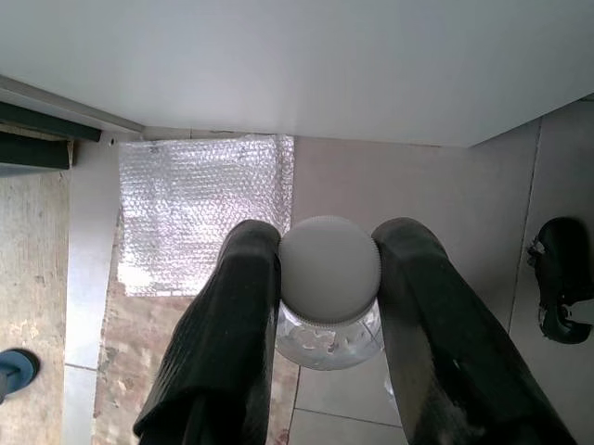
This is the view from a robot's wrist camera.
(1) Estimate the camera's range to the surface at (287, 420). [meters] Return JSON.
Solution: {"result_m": 0.693}
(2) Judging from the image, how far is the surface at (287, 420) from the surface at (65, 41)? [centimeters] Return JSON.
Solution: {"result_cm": 66.8}
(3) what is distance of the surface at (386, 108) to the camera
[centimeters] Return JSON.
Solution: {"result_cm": 42.3}
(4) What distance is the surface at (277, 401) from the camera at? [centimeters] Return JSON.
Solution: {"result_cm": 69.3}
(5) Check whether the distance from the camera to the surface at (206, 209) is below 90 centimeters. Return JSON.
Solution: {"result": true}
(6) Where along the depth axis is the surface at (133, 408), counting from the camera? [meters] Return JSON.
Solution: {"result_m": 0.741}
